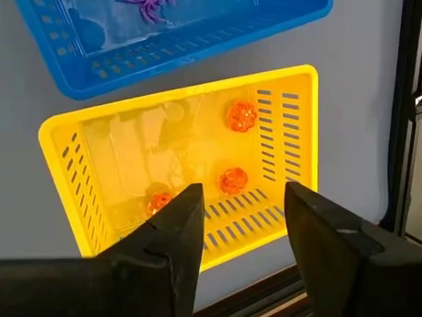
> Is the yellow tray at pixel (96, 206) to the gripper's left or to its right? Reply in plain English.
Aligning the TCP with the yellow tray at pixel (96, 206) requires a shift to the left.
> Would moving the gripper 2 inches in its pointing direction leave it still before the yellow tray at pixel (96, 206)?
yep
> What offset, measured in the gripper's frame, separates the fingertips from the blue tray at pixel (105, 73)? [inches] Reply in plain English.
The arm brings its fingertips to the blue tray at pixel (105, 73) by translating the gripper 2.5 inches left, 1.6 inches up and 2.1 inches forward.
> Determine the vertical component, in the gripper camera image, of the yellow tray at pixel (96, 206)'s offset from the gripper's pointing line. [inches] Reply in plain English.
The up/down offset of the yellow tray at pixel (96, 206) from the tool axis, in the tool frame, is 1.6 inches down.
